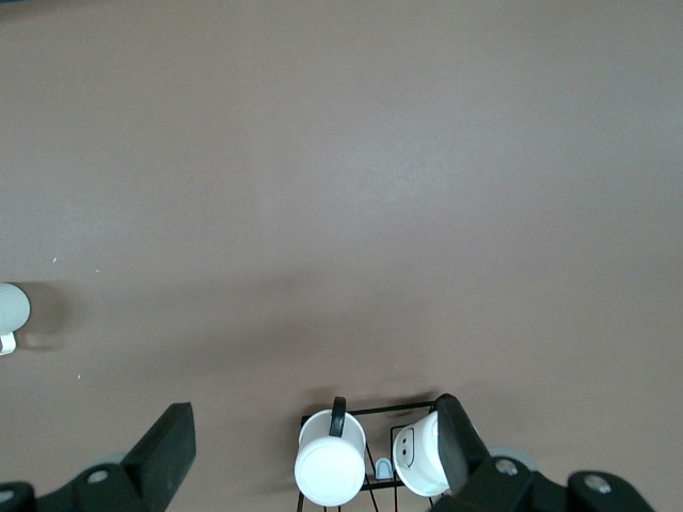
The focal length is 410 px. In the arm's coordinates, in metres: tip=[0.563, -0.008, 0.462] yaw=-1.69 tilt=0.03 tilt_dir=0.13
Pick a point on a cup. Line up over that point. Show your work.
Cup: at (331, 458)
Spot straight below the gripper: (336, 270)
Offset right in the image ≈ -0.008 m
Offset up in the image ≈ -0.213 m
Image right, in the arm's axes = (cos(yaw), sin(yaw)) = (cos(-1.69), sin(-1.69)) = (-0.119, -0.993)
Image up, in the arm's axes = (-sin(yaw), cos(yaw)) = (0.993, -0.119)
Move = offset right × image right + offset up × image up = -0.008 × (-0.119, -0.993) + (-0.213) × (0.993, -0.119) = (-0.211, 0.033) m
Goal = tip + move = (0.563, -0.008) + (-0.211, 0.033) = (0.352, 0.025) m
Length of the move = √((-0.211)² + 0.033²) = 0.214 m
Already lined up (within 0.02 m)? 0.214 ≥ 0.02, so no
